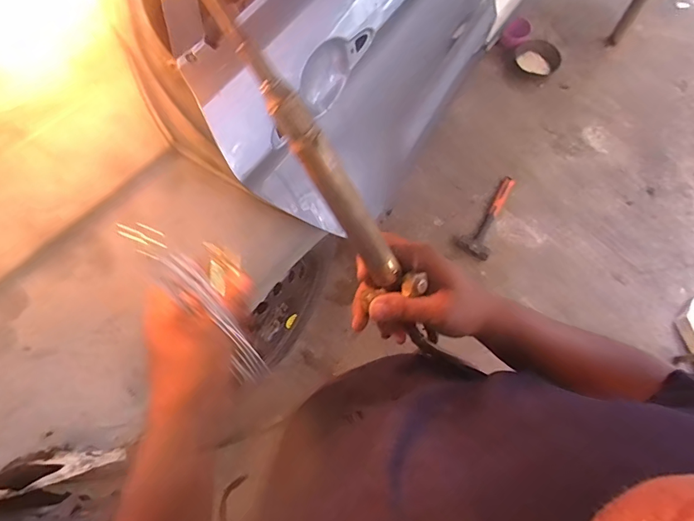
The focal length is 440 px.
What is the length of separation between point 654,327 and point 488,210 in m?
0.684

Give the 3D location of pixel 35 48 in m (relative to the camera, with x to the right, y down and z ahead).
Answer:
(-0.349, -0.238, 0.493)

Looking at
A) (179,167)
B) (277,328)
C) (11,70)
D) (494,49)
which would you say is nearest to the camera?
(11,70)

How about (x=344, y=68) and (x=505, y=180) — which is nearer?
(x=344, y=68)

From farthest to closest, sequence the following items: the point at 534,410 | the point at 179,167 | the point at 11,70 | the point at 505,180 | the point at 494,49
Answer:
the point at 494,49
the point at 505,180
the point at 179,167
the point at 11,70
the point at 534,410

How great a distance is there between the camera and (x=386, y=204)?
1.689 metres

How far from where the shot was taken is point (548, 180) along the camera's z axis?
1733mm

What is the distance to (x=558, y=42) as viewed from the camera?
6.631 ft

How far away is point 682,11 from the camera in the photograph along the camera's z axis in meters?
1.940

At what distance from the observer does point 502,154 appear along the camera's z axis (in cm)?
177.1

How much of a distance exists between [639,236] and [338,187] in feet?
5.419

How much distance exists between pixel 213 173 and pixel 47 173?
0.220 meters

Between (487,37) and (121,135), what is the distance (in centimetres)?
134.3

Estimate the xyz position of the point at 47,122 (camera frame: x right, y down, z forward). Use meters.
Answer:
(-0.350, -0.160, 0.512)

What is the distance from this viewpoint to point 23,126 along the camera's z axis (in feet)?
1.630

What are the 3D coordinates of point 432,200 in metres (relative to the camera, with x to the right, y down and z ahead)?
(0.336, -0.236, 1.728)

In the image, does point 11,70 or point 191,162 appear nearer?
point 11,70

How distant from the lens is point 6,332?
54.9 cm

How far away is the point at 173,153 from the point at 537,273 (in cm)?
140.3

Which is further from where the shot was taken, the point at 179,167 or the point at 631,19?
the point at 631,19

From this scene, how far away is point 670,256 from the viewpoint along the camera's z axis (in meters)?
1.579

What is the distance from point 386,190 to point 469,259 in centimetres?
41.0

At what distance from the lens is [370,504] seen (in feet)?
0.843
